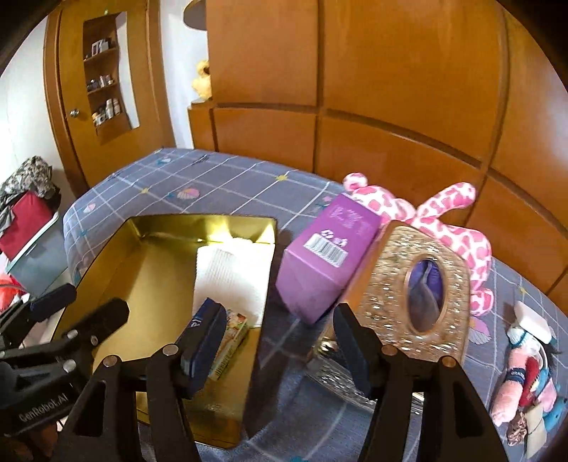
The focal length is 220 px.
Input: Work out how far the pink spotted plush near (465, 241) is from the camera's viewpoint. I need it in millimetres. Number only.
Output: 186
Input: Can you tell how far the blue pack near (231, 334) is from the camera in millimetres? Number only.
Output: 201
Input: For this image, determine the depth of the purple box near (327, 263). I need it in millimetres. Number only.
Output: 178
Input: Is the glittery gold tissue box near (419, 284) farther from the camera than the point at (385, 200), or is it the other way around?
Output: point at (385, 200)
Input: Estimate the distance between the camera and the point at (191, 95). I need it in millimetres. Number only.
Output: 1245
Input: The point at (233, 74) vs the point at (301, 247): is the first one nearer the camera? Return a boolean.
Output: False
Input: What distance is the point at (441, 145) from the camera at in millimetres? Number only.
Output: 302
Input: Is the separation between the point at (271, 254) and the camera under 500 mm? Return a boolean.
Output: True
